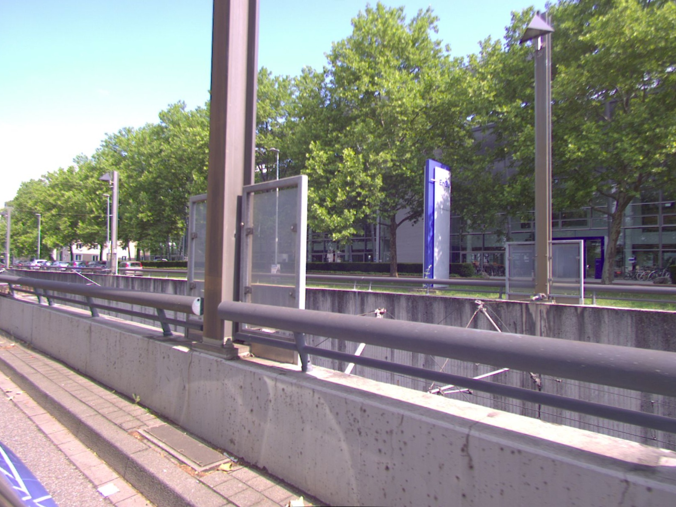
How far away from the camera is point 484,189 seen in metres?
23.7

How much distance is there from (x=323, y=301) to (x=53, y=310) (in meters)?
7.90

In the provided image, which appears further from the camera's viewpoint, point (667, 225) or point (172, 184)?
point (172, 184)

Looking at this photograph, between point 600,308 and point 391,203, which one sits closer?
point 391,203

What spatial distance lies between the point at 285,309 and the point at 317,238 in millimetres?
12219

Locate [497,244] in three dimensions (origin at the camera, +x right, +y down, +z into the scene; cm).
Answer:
(1948, -104, 5141)

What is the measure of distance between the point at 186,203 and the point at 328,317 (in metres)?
42.3

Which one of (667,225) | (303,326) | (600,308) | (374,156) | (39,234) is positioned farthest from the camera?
(39,234)

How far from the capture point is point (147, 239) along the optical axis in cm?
4688

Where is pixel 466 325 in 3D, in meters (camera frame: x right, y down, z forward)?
(3.06, 1.66, 9.99)

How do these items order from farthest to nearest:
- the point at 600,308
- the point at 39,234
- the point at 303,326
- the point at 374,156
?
the point at 39,234 → the point at 303,326 → the point at 600,308 → the point at 374,156

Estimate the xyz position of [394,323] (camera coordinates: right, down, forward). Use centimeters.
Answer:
(154, 185, 1140)

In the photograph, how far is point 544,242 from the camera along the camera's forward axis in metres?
40.7

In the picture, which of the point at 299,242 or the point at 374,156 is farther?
the point at 299,242

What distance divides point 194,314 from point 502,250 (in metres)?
45.1

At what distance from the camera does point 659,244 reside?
40.4 metres

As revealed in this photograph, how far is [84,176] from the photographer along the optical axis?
215ft

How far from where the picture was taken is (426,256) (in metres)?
2.21

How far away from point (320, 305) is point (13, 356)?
27.6 feet

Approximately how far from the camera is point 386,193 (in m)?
2.46

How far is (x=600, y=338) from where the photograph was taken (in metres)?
8.08

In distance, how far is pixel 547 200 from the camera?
20.2 meters

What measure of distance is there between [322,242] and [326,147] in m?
0.54
